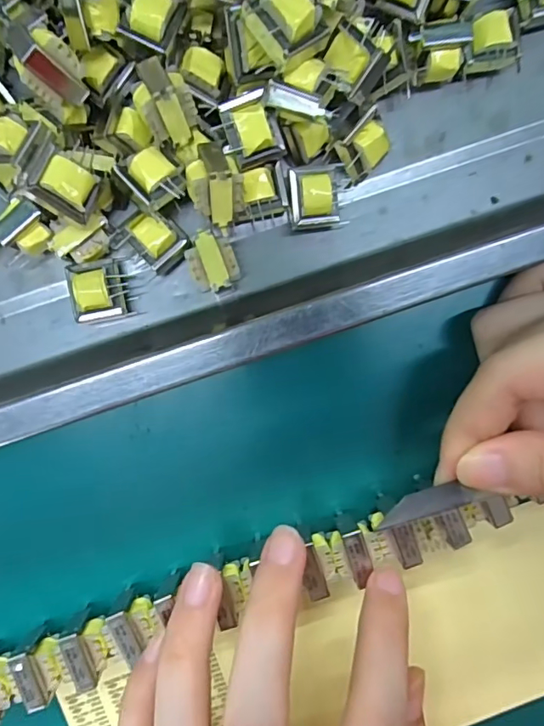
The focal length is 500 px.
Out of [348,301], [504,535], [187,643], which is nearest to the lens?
[187,643]

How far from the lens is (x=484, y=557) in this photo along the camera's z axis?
192 mm

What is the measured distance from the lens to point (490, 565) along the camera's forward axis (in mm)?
193

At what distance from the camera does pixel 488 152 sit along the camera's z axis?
0.182 m

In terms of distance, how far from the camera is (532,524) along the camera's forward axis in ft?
0.620

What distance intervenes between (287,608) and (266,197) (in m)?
0.126

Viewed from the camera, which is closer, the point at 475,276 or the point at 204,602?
the point at 204,602

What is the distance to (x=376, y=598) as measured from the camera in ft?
0.515

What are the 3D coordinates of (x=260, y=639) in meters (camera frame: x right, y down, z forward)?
(-0.003, 0.073, 0.132)

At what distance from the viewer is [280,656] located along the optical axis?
0.432 feet

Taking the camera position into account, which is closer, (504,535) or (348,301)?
(348,301)

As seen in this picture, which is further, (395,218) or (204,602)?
(395,218)

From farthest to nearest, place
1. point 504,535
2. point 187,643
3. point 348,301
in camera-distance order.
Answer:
point 504,535 > point 348,301 > point 187,643

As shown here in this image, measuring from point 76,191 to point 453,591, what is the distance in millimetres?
195

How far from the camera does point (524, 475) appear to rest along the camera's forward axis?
0.143 meters

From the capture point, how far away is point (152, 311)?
183 millimetres

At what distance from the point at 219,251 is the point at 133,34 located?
68mm

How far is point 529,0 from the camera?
0.554 ft

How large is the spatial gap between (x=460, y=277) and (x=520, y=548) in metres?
0.108

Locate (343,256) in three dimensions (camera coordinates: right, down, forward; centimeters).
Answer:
(2.7, -4.0, 18.6)

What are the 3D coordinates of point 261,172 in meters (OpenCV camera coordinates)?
(-0.004, -0.063, 0.165)

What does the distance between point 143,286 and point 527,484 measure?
142mm

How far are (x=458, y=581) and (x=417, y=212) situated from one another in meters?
0.141
